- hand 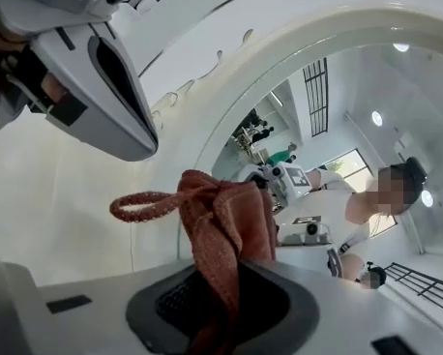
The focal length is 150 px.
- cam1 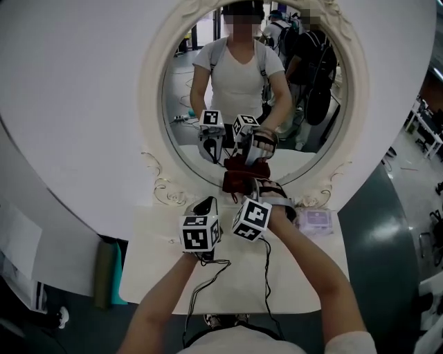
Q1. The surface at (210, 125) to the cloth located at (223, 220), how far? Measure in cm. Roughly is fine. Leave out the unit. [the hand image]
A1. 13

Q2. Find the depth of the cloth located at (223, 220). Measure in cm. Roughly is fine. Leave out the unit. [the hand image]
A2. 9

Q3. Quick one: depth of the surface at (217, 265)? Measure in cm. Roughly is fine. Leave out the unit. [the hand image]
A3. 8

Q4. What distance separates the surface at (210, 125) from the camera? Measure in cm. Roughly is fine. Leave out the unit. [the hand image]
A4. 18

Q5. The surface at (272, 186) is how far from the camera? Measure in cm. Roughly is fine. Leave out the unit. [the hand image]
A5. 29

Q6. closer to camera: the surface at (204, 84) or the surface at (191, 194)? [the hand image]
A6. surface at (191, 194)

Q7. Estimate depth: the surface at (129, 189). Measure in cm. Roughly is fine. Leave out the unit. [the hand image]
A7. 24

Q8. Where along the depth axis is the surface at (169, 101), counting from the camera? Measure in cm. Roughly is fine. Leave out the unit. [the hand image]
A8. 25

